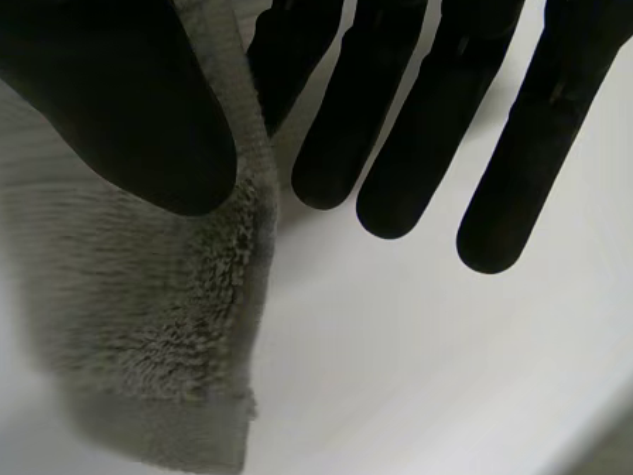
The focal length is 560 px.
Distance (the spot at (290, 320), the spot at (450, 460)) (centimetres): 14.7
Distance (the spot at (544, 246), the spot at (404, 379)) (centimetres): 15.7
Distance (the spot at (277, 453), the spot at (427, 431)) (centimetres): 10.0
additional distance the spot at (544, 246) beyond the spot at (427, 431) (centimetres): 7.5
